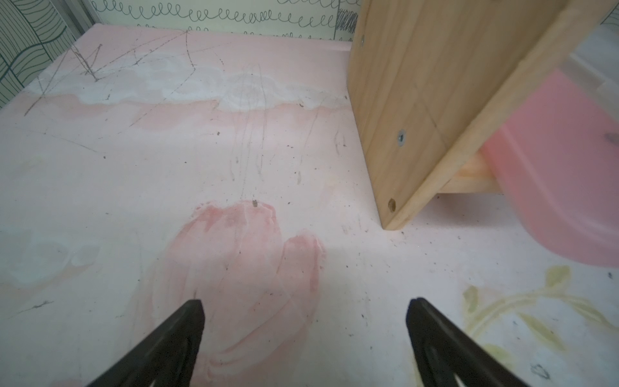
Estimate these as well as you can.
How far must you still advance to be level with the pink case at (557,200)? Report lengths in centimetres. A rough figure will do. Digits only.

2

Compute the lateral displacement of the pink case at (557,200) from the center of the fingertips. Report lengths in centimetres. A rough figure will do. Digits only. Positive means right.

11

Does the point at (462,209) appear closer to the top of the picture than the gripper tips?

yes

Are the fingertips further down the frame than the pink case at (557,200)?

yes

